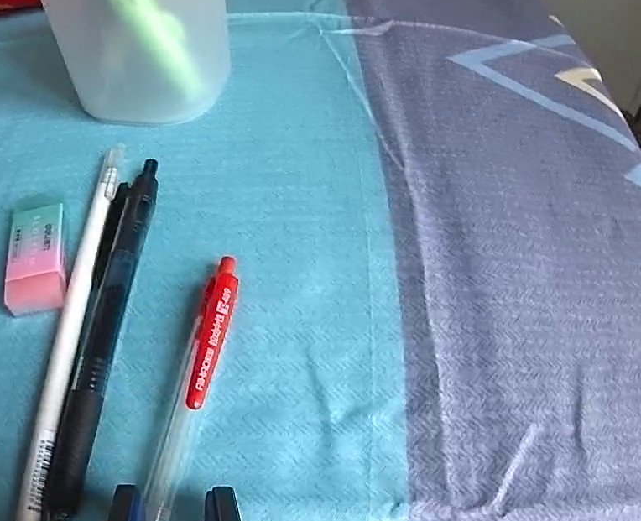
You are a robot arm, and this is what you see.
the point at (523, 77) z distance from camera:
255 mm
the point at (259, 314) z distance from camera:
158 mm
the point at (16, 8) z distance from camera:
281 mm
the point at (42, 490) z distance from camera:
114 mm
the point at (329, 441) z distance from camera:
136 mm
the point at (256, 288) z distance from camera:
163 mm
